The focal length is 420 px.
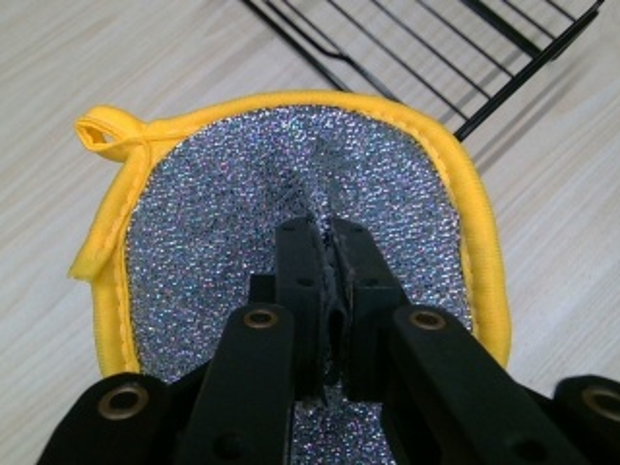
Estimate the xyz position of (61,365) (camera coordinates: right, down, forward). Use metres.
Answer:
(-0.137, 0.073, 0.221)

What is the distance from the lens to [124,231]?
0.143 metres

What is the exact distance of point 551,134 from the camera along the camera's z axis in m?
0.258

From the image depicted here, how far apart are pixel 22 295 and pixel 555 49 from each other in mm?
329

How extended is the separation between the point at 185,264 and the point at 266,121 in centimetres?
5.5

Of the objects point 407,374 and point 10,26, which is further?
point 10,26

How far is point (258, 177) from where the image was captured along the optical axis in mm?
139

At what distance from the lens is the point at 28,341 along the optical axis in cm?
22.3

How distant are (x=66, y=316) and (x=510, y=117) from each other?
284 millimetres

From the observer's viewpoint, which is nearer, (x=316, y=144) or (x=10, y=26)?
(x=316, y=144)

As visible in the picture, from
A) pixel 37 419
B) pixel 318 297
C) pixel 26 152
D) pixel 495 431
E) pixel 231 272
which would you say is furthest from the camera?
pixel 26 152

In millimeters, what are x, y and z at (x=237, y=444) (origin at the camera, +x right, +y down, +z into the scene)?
(-9, 25, 49)

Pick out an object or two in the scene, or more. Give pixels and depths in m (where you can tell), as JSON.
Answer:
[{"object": "pot holder", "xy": [260, 204], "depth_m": 0.137}, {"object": "black wire rack", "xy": [454, 59]}]

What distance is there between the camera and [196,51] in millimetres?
267

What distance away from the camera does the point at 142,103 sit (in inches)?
10.11

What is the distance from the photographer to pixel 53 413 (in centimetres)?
21.5

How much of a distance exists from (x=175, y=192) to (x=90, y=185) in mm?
136

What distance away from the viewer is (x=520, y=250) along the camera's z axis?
0.791 ft
